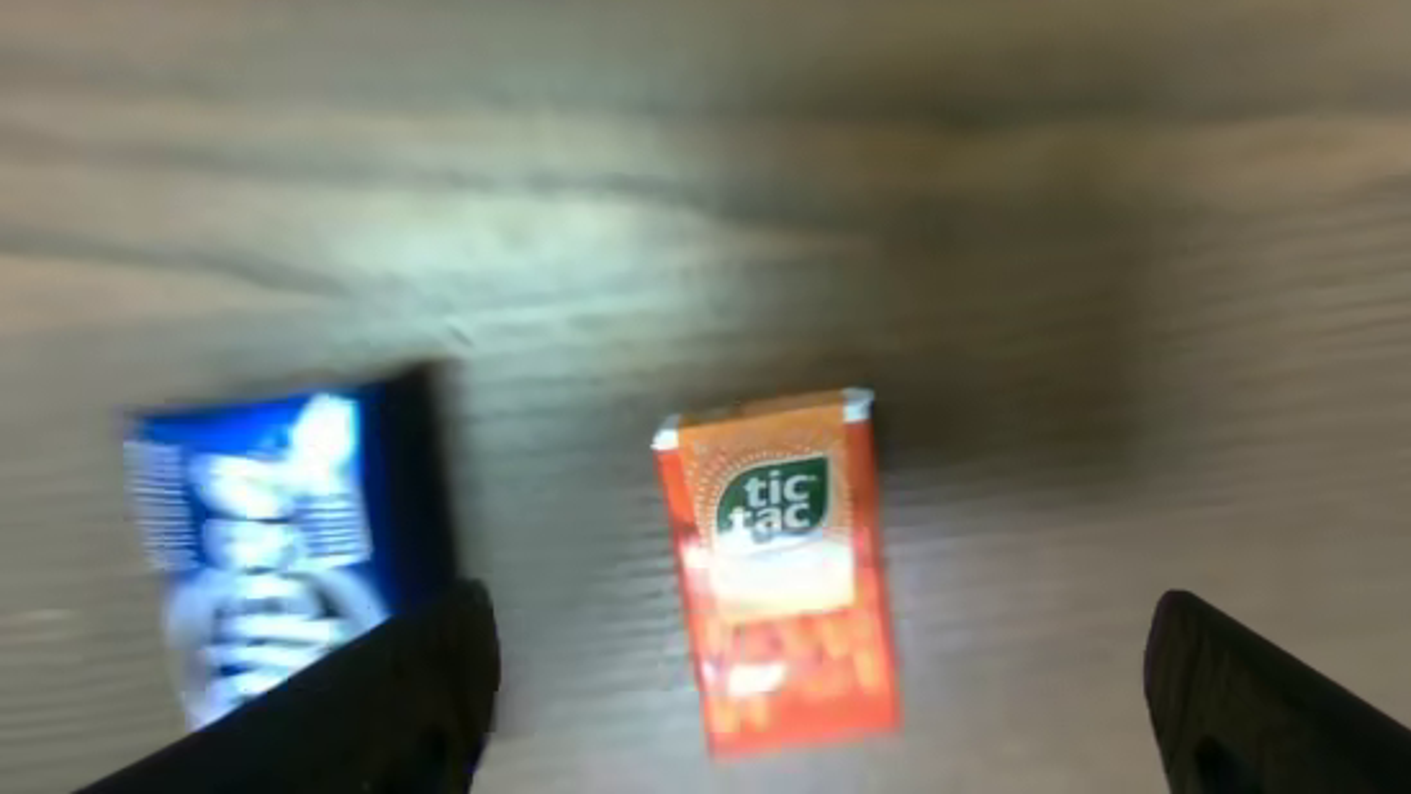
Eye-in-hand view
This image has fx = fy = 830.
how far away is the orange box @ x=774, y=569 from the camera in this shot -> 160 mm.
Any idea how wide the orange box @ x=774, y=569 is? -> I'd put it at 40 mm.
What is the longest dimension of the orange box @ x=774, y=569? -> 69 mm end to end.
